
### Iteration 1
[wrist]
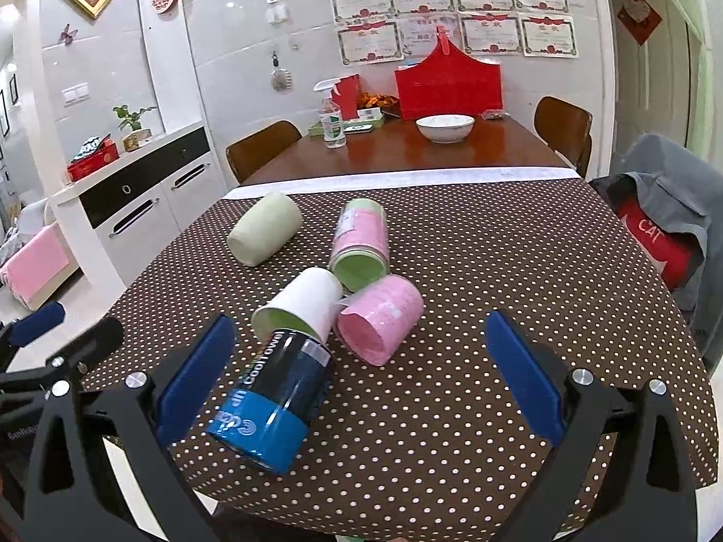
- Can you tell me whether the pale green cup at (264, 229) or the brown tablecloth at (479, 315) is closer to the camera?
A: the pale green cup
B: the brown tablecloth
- B

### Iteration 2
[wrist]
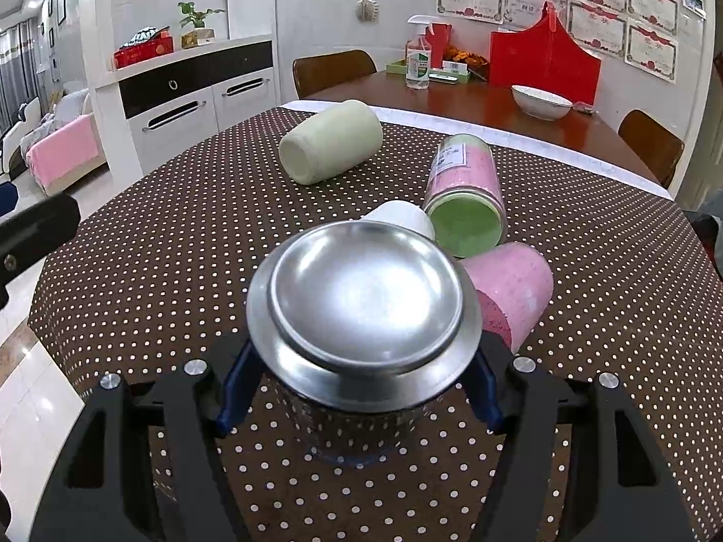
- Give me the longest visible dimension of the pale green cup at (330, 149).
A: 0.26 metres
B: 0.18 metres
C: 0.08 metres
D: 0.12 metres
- D
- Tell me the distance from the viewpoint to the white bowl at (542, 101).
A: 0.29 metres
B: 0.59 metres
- B
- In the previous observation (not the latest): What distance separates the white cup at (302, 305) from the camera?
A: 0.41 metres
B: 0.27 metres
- B
